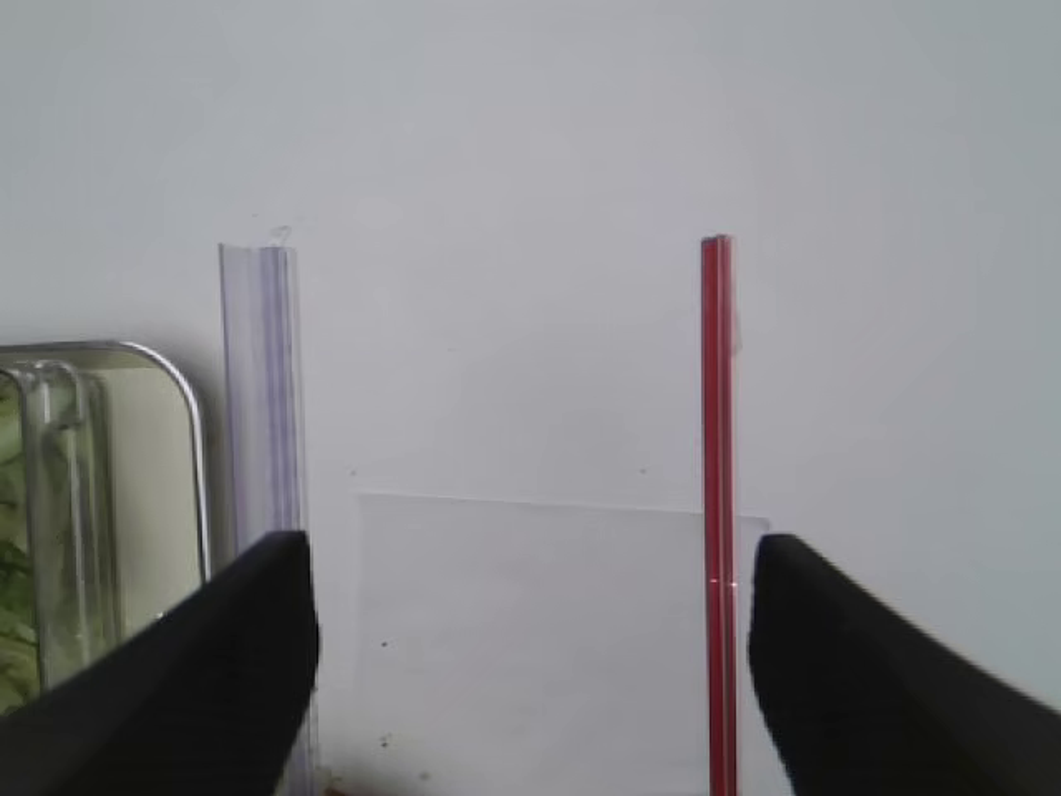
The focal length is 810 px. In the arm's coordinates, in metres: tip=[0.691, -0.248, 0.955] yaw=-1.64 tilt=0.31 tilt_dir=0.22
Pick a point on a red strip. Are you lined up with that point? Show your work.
Red strip: at (718, 496)
Spot straight below the gripper: (574, 420)
Gap right in the picture: about 0.055 m
Gap up in the picture: about -0.028 m
Picture right, in the arm's axes = (cos(yaw), sin(yaw)) = (cos(-1.64), sin(-1.64)) = (-0.069, -0.998)
Picture up, in the arm's axes = (-sin(yaw), cos(yaw)) = (0.998, -0.069)
Move = gap right * picture right + gap up * picture up = 0.055 * (-0.069, -0.998) + (-0.028) * (0.998, -0.069) = (-0.032, -0.053) m
Target = tip + move = (0.691, -0.248) + (-0.032, -0.053) = (0.659, -0.301) m
Length of the move = sqrt((-0.032)^2 + (-0.053)^2) = 0.062 m
Lined up (within 0.02 m)? 0.062 >= 0.02, so no
